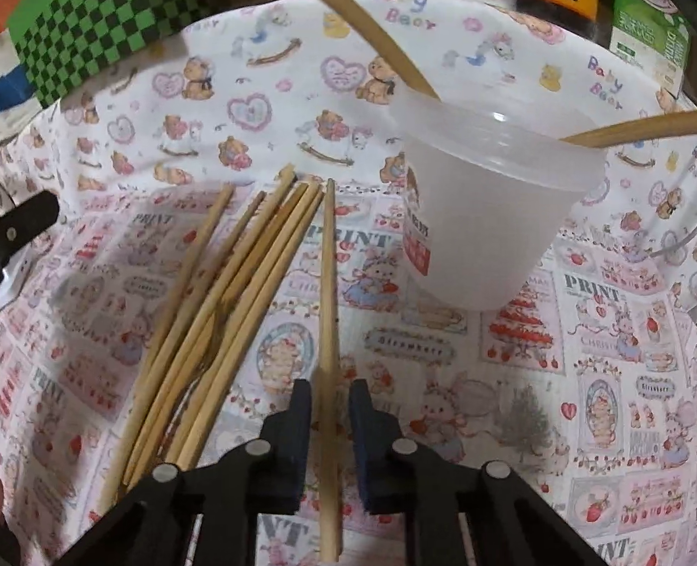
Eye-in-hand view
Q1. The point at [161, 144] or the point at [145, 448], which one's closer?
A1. the point at [145, 448]

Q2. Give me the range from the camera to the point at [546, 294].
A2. 15.9 cm

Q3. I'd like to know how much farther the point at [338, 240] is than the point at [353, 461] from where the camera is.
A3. 7.9 cm

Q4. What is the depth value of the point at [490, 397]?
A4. 12.5 cm

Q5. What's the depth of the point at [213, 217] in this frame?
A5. 21.3 cm

